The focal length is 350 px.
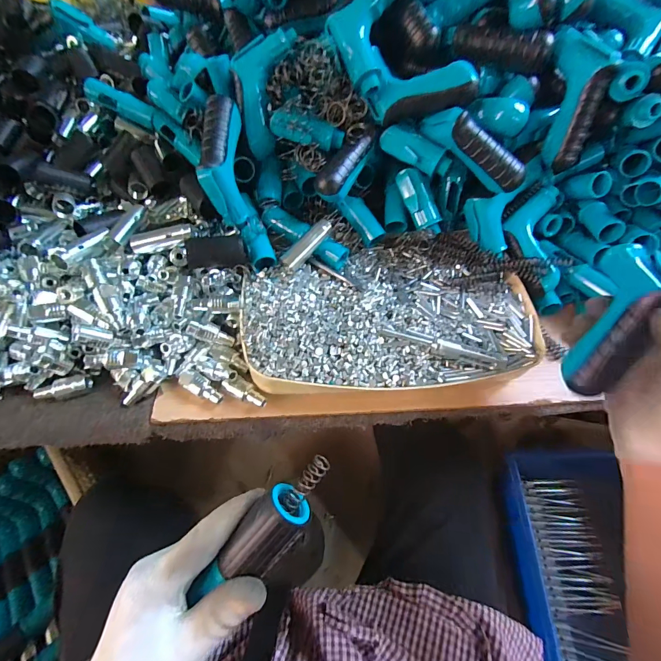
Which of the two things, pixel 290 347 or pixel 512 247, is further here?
pixel 512 247

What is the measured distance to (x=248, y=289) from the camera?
0.41 m

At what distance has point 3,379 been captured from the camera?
37.2 cm

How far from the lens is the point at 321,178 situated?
0.41 meters

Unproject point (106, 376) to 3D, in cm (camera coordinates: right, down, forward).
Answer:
(-24.9, 5.1, 39.1)

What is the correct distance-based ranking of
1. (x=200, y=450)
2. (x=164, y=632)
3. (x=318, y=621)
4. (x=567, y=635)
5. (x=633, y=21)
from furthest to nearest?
(x=200, y=450)
(x=567, y=635)
(x=633, y=21)
(x=318, y=621)
(x=164, y=632)

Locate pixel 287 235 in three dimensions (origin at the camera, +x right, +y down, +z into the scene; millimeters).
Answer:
(-54, -120, 445)

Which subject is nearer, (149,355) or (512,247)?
(149,355)

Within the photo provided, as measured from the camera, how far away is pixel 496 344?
0.39 metres

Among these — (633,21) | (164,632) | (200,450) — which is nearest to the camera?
(164,632)

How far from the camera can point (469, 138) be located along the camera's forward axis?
1.281 ft

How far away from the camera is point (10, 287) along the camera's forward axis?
1.278 feet

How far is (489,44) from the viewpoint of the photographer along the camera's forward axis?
0.40 m

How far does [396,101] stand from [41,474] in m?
0.86

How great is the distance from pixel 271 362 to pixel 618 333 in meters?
0.30

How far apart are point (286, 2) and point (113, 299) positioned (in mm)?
422

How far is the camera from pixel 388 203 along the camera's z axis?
466 millimetres

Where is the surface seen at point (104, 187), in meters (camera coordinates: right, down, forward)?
(-0.354, -0.224, 0.553)

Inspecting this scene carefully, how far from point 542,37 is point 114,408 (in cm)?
60.7

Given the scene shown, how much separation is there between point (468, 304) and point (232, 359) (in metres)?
0.28

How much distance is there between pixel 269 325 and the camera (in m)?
0.37

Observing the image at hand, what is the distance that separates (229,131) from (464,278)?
326 mm
